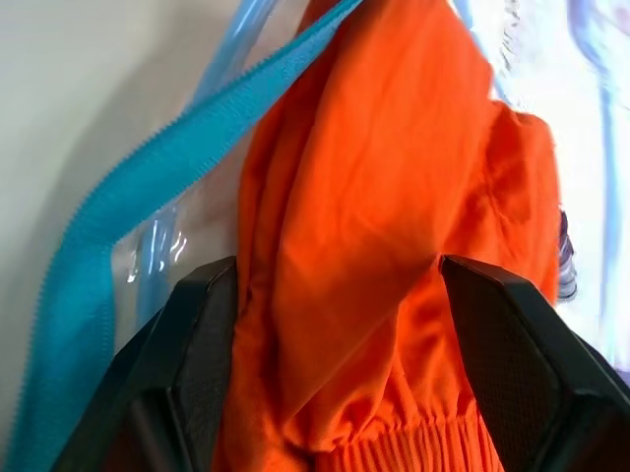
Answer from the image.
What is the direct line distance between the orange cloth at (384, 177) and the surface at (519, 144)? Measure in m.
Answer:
~0.068 metres
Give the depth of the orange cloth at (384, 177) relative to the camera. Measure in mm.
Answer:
~99 millimetres
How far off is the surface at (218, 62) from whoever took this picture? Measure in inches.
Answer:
~4.2 inches
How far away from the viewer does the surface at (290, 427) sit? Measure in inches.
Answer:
~3.4 inches
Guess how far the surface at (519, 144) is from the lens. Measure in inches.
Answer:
~5.3 inches
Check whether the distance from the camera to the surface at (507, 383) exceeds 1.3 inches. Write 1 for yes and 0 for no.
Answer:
1
